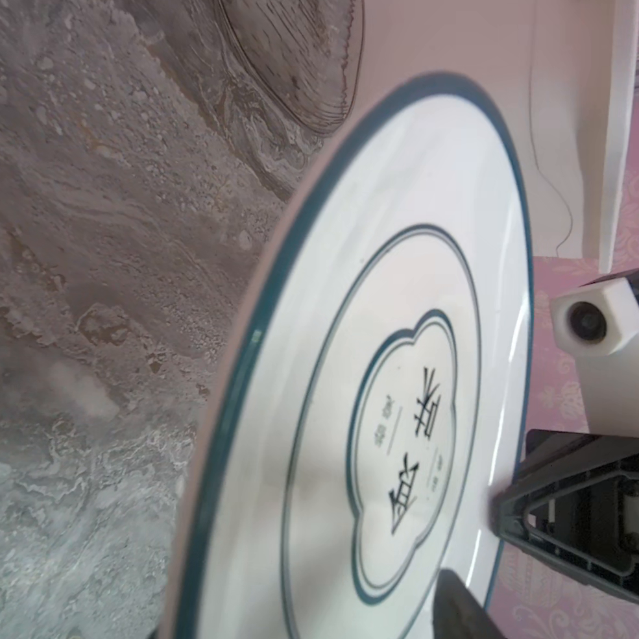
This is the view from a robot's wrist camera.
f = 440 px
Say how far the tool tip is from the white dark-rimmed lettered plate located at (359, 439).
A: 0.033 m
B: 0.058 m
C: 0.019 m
A
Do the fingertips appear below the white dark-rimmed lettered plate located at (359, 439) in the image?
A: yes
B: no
A
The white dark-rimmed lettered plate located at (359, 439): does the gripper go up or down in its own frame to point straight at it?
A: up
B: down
A
